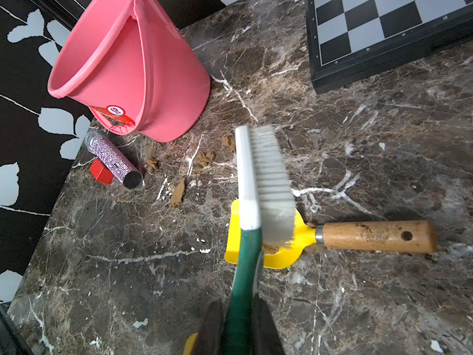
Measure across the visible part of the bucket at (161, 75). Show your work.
Actual span ≈ 24.7 cm
Opposite edges: (79, 19), (208, 98)
Span in the image = sqrt((208 - 79)^2 + (98 - 19)^2) = 151 px
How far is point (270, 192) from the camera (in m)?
0.122
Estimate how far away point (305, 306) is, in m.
0.229
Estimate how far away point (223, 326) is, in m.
0.081
